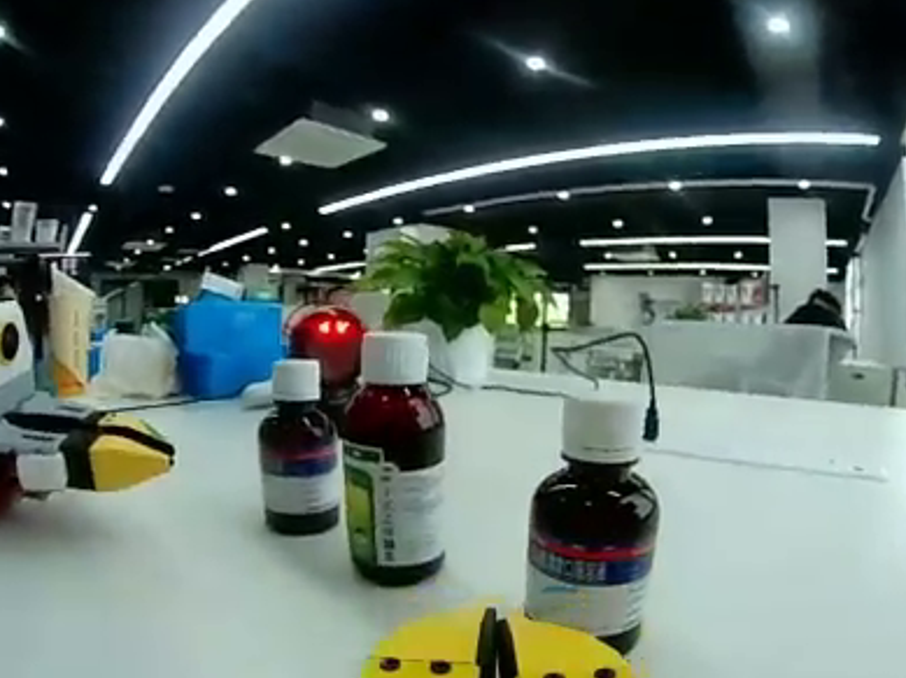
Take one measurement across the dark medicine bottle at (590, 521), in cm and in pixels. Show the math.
Real span: about 4.3 cm
Edge pixels: (532, 511), (654, 532)
Apparent span = sqrt((654 - 532)^2 + (532 - 511)^2) = 124 px
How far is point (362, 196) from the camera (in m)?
4.909
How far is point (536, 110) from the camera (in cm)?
361.8
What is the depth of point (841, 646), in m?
0.144
